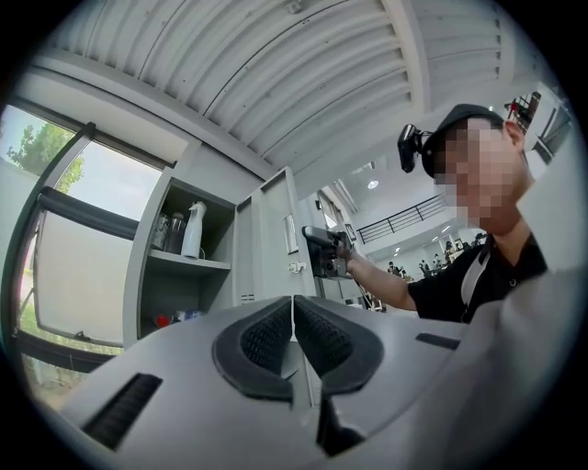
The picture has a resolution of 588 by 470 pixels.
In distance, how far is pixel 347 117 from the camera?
112.6cm

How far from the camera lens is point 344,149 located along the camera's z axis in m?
1.372

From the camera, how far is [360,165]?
55.16 inches

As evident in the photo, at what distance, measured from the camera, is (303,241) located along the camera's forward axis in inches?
10.79

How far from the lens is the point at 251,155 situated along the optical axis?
130.2 centimetres

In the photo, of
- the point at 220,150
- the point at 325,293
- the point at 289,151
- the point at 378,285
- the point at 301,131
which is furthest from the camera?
the point at 289,151

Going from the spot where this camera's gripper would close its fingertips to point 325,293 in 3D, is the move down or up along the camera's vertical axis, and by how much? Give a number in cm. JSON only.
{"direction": "down", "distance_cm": 32.6}

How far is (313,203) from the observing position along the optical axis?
105.70 inches

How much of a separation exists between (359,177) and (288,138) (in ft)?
15.608

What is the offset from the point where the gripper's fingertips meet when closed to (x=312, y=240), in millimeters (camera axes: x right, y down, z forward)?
(34, -35, 180)

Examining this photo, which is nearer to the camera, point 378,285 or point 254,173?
point 378,285

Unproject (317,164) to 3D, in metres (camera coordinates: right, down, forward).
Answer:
(0.299, -0.824, 1.580)

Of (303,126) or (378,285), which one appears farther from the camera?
(303,126)

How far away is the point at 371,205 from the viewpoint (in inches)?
247.07

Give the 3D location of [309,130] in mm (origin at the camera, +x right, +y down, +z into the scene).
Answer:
(169, -1052, 1245)

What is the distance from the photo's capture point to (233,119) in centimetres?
101.2

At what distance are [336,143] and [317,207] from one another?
1.445 m

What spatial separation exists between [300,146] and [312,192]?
589 mm

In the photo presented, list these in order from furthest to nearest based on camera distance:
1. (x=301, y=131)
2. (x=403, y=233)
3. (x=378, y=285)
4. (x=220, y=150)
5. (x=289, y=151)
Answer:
(x=403, y=233)
(x=289, y=151)
(x=301, y=131)
(x=220, y=150)
(x=378, y=285)

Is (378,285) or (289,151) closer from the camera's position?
(378,285)

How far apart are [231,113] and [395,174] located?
6356 millimetres

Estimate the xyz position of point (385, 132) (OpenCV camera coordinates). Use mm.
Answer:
(953, -1028, 1088)

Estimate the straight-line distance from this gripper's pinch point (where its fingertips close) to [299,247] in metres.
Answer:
0.159

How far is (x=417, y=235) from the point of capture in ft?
16.561

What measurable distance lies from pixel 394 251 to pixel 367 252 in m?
1.528

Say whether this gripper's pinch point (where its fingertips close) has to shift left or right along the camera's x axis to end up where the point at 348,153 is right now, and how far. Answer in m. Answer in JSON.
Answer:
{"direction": "right", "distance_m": 0.599}

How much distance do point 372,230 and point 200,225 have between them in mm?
7243
